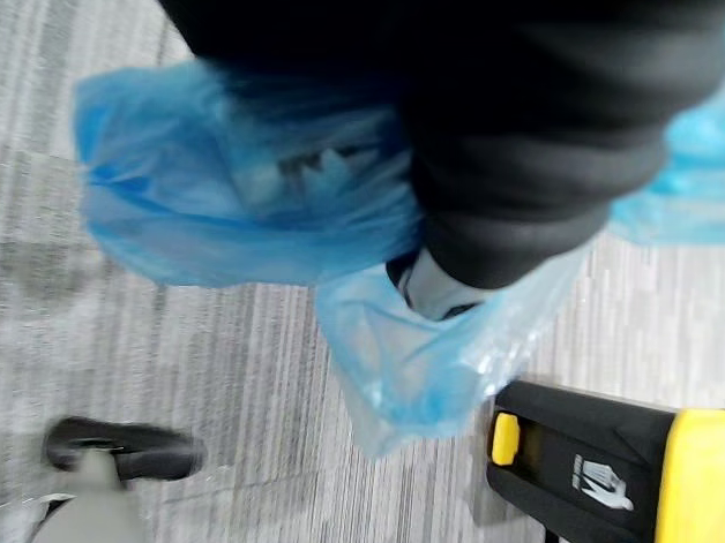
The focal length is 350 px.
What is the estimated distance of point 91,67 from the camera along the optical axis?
1.571 ft

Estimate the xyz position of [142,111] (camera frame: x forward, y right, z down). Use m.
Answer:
(0.075, -0.046, -0.034)

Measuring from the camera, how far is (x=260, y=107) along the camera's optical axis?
0.070 metres

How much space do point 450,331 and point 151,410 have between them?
557mm

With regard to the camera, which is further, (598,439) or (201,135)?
(598,439)

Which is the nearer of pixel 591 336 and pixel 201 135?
pixel 201 135

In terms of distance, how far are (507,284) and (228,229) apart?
0.065 m

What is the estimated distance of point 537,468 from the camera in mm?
781

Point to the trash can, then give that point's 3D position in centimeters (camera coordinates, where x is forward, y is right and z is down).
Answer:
(606, 465), at (64.2, 46.7, 37.1)

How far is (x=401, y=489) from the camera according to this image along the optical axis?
0.754m

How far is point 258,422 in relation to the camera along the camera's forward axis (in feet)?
1.942

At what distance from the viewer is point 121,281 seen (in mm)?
500

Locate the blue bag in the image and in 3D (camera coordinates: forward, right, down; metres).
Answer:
(226, 189), at (0.083, -0.032, -0.019)

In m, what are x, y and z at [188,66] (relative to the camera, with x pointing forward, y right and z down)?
(0.071, -0.034, -0.040)

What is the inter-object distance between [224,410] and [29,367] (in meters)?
0.253

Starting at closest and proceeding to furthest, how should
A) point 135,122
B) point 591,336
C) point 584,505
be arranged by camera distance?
point 135,122 → point 584,505 → point 591,336

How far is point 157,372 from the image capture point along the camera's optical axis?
1.703 ft

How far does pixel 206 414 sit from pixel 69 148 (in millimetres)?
418

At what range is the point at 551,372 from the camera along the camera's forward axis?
3.606 feet
